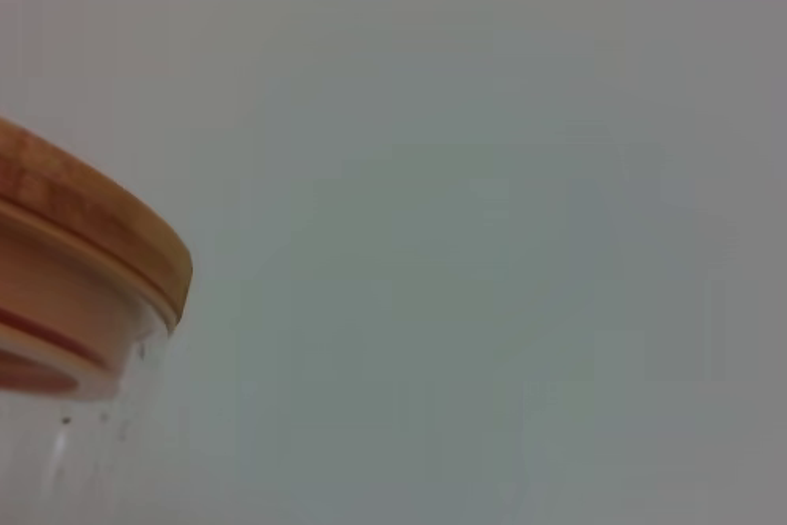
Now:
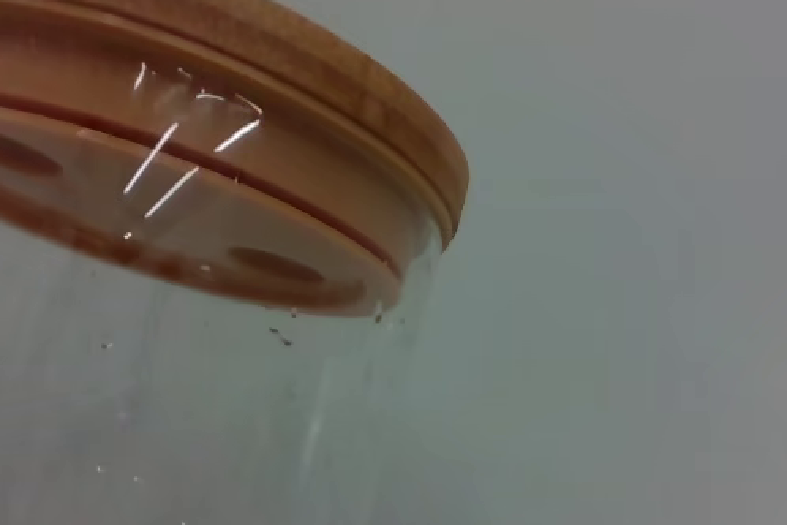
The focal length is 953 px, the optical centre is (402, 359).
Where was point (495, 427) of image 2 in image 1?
[274, 506]
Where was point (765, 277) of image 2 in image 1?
[540, 338]
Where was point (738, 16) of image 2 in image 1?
[506, 78]
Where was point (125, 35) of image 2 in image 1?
out of view
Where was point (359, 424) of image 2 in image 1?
[125, 510]
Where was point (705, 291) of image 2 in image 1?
[483, 354]
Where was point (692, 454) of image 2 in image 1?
[476, 523]
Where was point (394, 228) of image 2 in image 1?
[90, 316]
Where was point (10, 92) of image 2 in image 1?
out of view
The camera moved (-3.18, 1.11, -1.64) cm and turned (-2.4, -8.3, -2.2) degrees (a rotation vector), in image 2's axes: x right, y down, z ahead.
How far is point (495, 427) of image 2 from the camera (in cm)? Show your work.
In image 1: (274, 506)
Lens distortion: small
Without the rotation = (274, 506) rotated by (2.4, 8.3, 2.2) degrees = (408, 462)
Disparity in x = 408 - 495 = -87 px
Pixels from centre = 408 - 402 = 6 px
Depth = (focal length · move right - pixels from centre · move ahead) / disparity = (953 · (-3.18) - 6 · (-1.64)) / (-87) = (-3030.54 - (-9.84)) / (-87) = -3020.7 / (-87) = 34.7 cm
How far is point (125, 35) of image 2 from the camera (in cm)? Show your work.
In image 1: out of view, so can't triangulate
Depth by eye ≈ 17.1 cm
